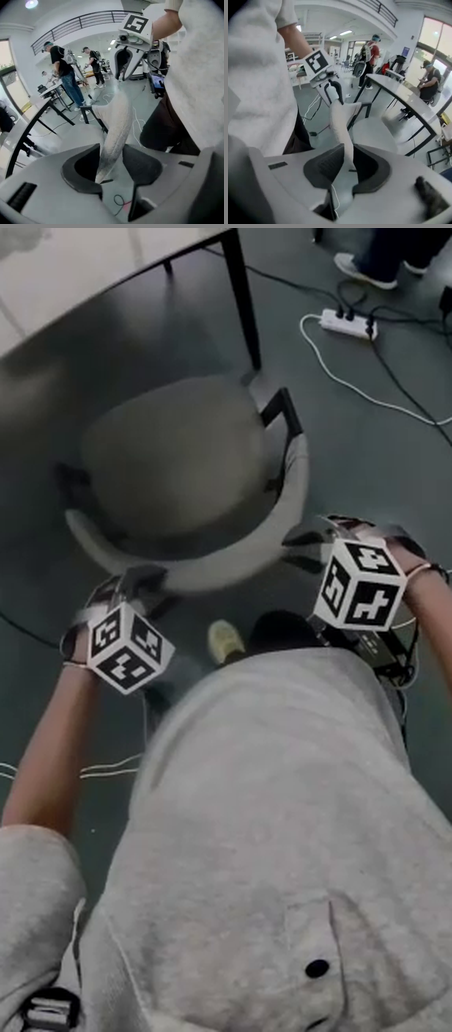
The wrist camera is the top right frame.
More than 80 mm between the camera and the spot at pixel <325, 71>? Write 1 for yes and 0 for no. 1
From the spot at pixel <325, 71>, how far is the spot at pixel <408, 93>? roughly 107.9 cm
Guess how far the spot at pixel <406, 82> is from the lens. I'd estimate 221.6 cm.
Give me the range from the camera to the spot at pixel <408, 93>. I'd say 60.6 cm.
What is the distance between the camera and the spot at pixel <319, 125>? Roughly 117.9 cm.
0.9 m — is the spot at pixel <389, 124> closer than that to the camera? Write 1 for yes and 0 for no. 0
